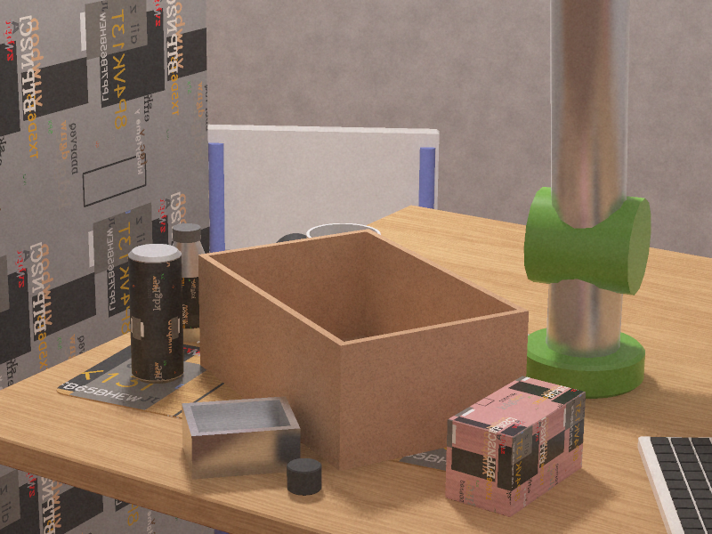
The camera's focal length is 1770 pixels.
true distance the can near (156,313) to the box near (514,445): 1.4 feet
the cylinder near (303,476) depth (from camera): 5.1 feet
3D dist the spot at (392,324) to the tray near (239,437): 1.1 feet
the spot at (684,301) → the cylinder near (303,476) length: 2.2 feet
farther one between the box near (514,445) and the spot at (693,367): the spot at (693,367)
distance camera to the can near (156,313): 5.8 feet
